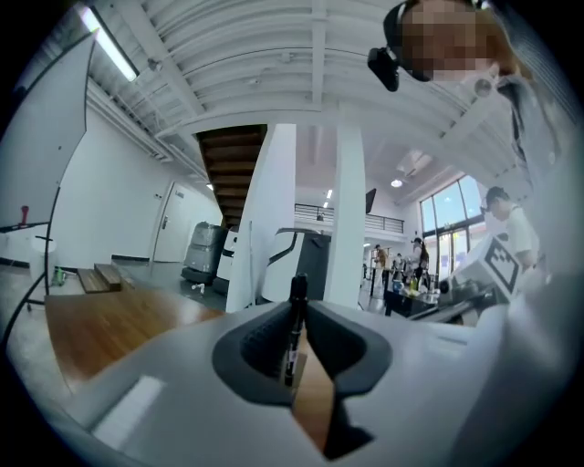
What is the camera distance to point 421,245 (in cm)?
249.3

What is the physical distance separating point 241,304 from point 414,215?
298.80 inches

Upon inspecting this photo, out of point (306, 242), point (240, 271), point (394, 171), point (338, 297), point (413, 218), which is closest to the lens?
point (338, 297)

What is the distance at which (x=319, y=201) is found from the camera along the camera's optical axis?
627.5cm

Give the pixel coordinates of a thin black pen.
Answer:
(295, 333)

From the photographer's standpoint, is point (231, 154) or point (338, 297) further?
point (231, 154)

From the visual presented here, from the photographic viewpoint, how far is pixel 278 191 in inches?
81.13

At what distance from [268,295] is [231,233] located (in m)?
1.089

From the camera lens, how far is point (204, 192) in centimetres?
361.7

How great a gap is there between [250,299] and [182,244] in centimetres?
305.1

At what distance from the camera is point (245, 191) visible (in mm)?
2437

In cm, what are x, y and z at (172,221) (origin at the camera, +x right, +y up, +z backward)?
(-291.0, 29.6, -269.0)

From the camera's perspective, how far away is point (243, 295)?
1.193 meters

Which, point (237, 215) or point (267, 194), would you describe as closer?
point (267, 194)

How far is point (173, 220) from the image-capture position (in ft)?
8.909

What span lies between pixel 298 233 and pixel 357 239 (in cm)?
63.6

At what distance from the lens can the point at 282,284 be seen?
130.9 centimetres

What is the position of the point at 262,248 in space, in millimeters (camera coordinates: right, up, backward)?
(-374, -181, -1613)
